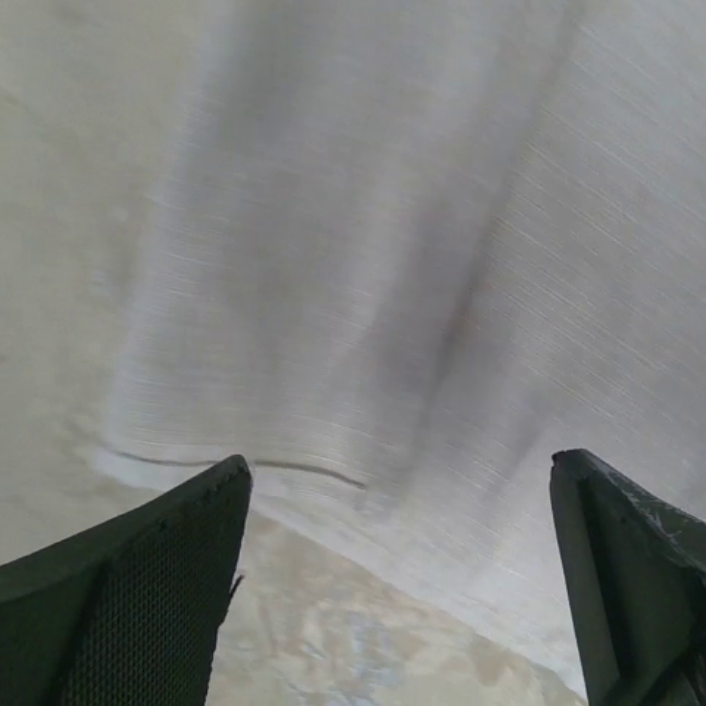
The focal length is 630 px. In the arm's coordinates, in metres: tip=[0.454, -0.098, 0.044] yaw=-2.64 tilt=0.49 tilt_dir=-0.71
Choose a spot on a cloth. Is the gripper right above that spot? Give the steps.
Cloth: at (647, 231)
Where the gripper would land: (433, 414)
Gap right in the picture: about 0.051 m
Gap up in the picture: about 0.052 m
Picture right, in the arm's axes = (cos(yaw), sin(yaw)) = (cos(-2.64), sin(-2.64)) = (-0.877, -0.481)
Picture up, in the arm's axes = (-sin(yaw), cos(yaw)) = (0.481, -0.877)
Move = gap right * picture right + gap up * picture up = 0.051 * (-0.877, -0.481) + 0.052 * (0.481, -0.877) = (-0.020, -0.070) m
Target = tip + move = (0.454, -0.098) + (-0.020, -0.070) = (0.434, -0.168) m
Distance to move = sqrt((-0.020)^2 + (-0.070)^2) = 0.073 m
Lined up (within 0.02 m)? 0.073 >= 0.02, so no
